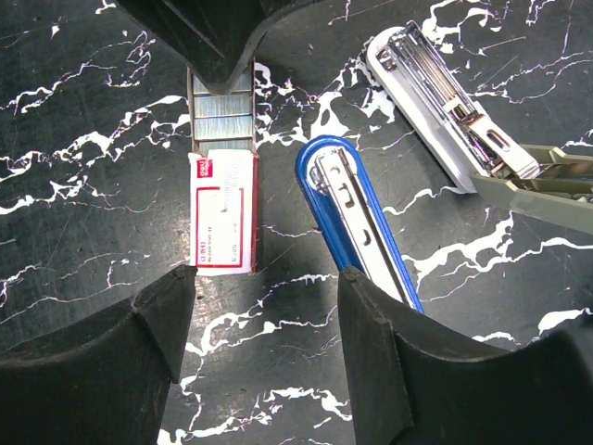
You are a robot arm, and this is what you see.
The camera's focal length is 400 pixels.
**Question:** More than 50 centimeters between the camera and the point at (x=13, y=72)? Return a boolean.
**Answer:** false

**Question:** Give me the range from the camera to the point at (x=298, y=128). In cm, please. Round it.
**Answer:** 24 centimeters

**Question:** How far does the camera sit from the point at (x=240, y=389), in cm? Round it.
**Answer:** 23 centimeters

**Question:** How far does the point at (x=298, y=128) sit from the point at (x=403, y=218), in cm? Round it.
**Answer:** 8 centimeters

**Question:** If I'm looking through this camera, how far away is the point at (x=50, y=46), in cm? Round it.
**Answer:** 24 centimeters

